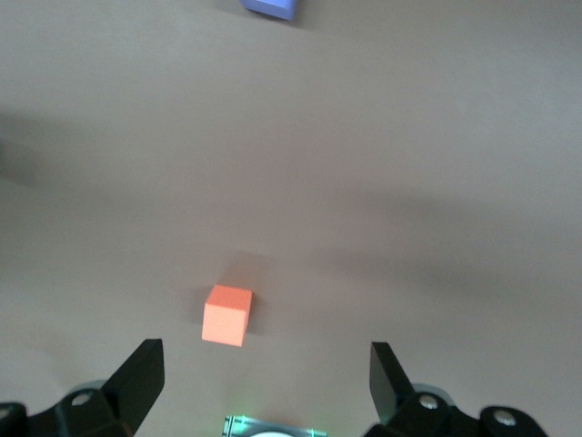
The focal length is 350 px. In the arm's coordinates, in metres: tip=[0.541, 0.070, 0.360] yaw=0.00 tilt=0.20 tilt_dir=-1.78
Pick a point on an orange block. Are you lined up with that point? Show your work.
Orange block: at (226, 314)
Where the gripper would land: (293, 185)
Gap right in the picture ≈ -0.097 m
Gap up in the picture ≈ -0.180 m
Picture right, in the arm's axes = (cos(yaw), sin(yaw)) = (cos(0.00), sin(0.00)) = (1.000, 0.000)
Picture up, in the arm's axes = (-sin(yaw), cos(yaw)) = (0.000, 1.000)
Move = gap right × picture right + gap up × picture up = -0.097 × (1.000, 0.000) + (-0.180) × (0.000, 1.000) = (-0.097, -0.180) m
Goal = tip + move = (0.541, 0.070) + (-0.097, -0.180) = (0.444, -0.110) m
Distance to move = √((-0.097)² + (-0.180)²) = 0.204 m
Lined up (within 0.02 m)? 0.204 ≥ 0.02, so no
